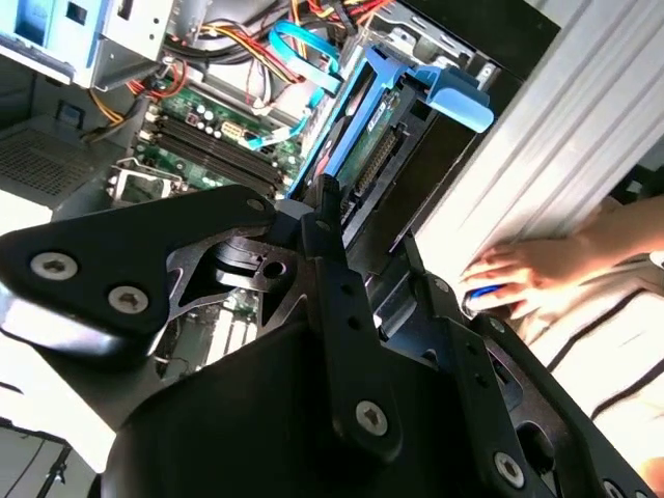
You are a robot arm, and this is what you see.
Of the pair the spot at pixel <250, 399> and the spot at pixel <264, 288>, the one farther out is the spot at pixel <264, 288>.
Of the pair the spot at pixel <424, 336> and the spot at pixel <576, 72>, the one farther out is the spot at pixel <576, 72>.
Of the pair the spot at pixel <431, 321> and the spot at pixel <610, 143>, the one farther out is the spot at pixel <610, 143>.
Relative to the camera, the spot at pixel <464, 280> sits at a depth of 54.0 cm.
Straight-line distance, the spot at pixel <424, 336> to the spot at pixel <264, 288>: 4.7 cm.
